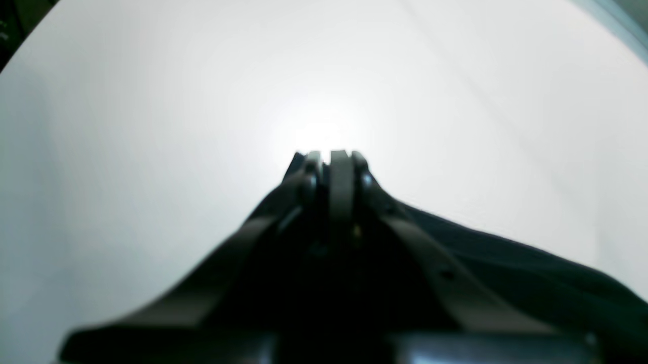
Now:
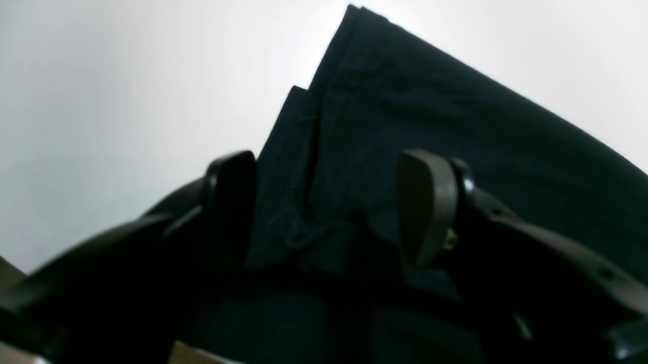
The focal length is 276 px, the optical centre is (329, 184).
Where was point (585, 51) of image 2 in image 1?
[449, 185]
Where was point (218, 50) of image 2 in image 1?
[155, 215]
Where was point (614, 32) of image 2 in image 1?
[469, 167]
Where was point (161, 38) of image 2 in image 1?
[106, 209]
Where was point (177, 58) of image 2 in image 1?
[119, 224]
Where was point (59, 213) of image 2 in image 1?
out of view
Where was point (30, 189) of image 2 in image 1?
out of view
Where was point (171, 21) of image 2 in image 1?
[116, 195]
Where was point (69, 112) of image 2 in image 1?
[17, 281]
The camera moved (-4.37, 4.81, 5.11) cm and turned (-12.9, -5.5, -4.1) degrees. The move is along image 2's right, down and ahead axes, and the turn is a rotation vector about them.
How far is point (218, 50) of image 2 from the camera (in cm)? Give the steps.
In image 1: (155, 215)
Lens distortion: small
With the camera's turn undone = (155, 215) rotated by (12.9, 5.5, 4.1) degrees = (190, 142)
Parallax in y = 142 − 50 = 92 px
Pixels from centre = 142 − 184 = -42 px
Depth = (focal length × move down − pixels from centre × move ahead) ÷ parallax = (276 × 4.81 − (-42) × 5.11) ÷ 92 = (1327.56 − (-214.62)) ÷ 92 = 1542.18 ÷ 92 = 16.8 cm
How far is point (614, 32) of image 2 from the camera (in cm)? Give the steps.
In image 1: (469, 167)
Lens distortion: too large to triangulate
Estimated depth ≈ 20.0 cm
